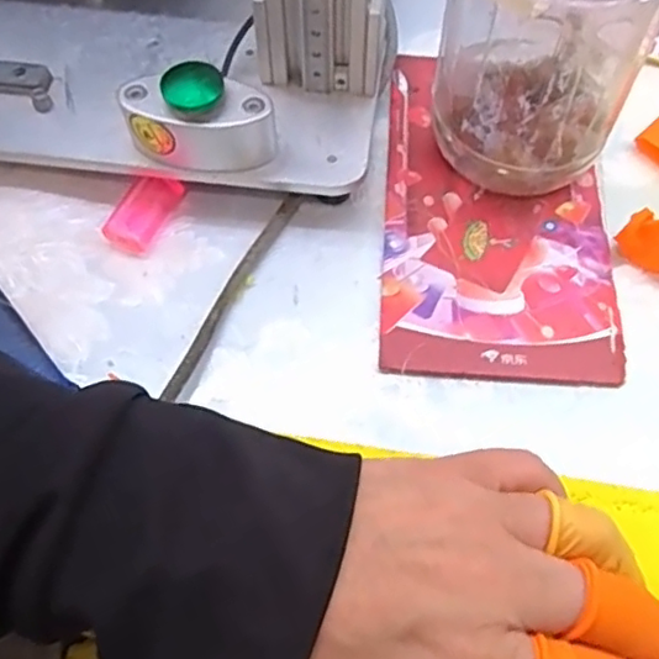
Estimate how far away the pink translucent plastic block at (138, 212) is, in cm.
29.7
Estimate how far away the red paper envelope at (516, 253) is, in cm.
30.7
